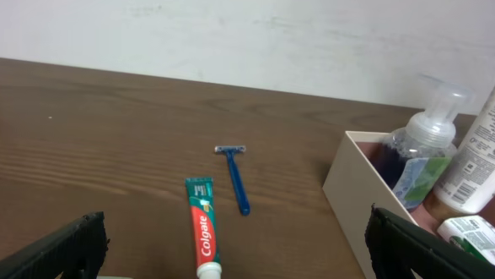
(1) Please say distance from gripper finger tip until the toothpaste near 198,184. No need to be exact. Tell me briefly.
Solution: I'd put it at 24cm.
